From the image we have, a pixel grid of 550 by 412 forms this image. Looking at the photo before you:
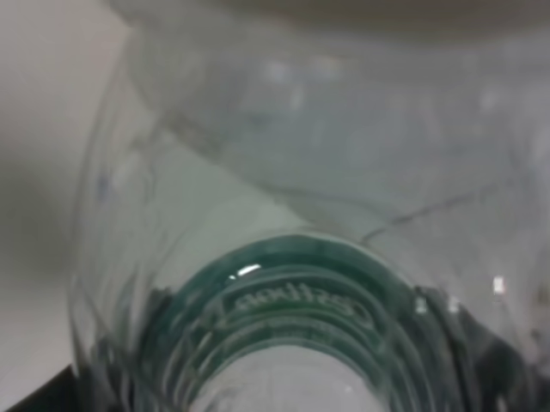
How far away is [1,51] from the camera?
283mm
